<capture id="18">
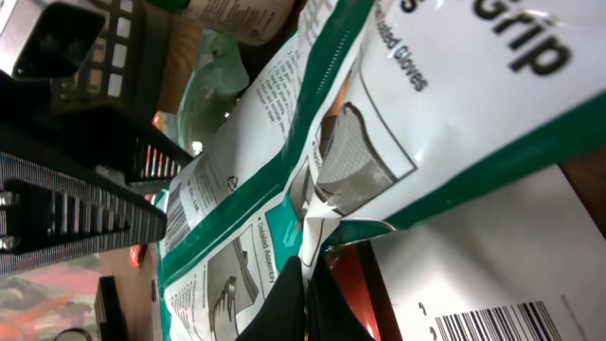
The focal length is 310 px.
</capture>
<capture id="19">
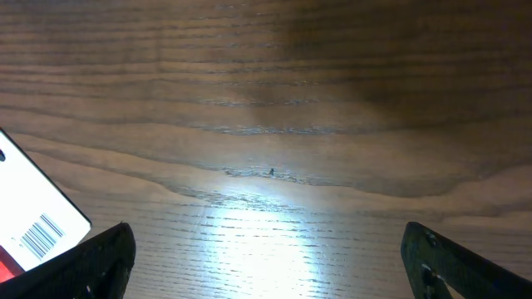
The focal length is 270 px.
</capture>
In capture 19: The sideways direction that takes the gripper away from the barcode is right.
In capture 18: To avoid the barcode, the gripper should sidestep left.
